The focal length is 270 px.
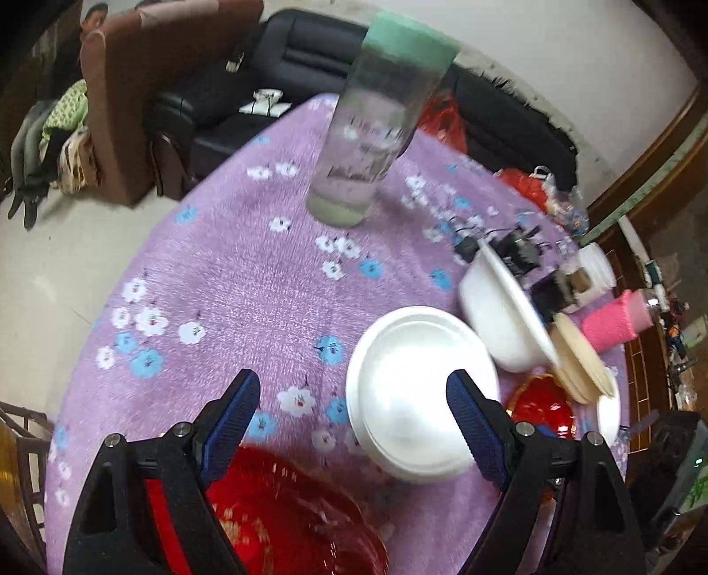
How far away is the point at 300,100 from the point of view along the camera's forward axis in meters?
0.985

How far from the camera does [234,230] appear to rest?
0.746 ft

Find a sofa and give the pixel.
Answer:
[309, 57]

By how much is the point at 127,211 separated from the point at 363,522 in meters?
1.481

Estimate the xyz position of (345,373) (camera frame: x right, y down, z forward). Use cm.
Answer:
(-0.6, 6.0, 21.0)

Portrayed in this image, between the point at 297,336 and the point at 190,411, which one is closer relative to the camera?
the point at 190,411

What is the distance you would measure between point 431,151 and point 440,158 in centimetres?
2.1

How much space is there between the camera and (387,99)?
160 mm

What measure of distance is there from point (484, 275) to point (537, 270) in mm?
262

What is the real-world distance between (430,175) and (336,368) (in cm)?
32.5

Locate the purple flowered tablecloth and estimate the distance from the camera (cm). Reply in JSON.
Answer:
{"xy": [230, 291], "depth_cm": 20.3}

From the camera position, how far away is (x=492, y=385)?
201 mm

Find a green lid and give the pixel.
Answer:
(410,43)

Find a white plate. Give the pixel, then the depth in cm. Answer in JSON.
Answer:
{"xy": [415, 389], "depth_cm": 20.6}

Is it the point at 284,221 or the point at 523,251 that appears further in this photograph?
the point at 523,251

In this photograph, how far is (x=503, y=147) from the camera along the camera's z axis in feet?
3.385

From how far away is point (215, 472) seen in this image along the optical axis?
6.1 centimetres

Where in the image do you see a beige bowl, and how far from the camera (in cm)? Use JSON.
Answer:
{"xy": [579, 358], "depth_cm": 21.6}

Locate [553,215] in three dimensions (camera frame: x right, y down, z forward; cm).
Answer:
(89.6, -37.0, 94.2)

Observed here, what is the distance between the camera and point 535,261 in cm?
29.7

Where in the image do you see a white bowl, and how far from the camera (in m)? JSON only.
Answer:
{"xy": [504, 318], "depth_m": 0.193}

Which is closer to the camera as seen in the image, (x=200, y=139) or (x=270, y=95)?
(x=200, y=139)

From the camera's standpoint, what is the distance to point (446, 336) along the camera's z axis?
0.214 m
